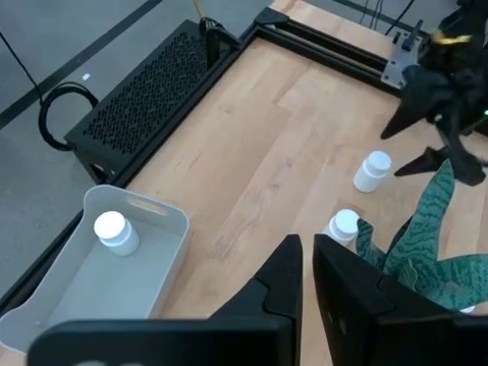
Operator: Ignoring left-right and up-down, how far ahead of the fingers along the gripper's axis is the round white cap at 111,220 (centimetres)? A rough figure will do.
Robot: About 26 centimetres, forward only.
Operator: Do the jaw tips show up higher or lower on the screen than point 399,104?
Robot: In the picture, the jaw tips appear lower than point 399,104.
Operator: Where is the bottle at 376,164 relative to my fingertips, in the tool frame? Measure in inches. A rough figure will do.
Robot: Using the gripper's own axes, the move from the fingertips to the bottle at 376,164 is 6 inches right, 3 inches down and 15 inches forward.
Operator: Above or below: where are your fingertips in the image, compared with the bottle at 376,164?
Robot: The fingertips appear below the bottle at 376,164 in the image.
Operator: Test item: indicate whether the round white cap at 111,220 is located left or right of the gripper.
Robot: The answer is left.
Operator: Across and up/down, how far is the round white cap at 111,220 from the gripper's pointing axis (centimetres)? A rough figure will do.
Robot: Move the gripper 21 centimetres left and 12 centimetres down.
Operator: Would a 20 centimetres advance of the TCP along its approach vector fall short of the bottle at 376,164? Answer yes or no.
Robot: yes
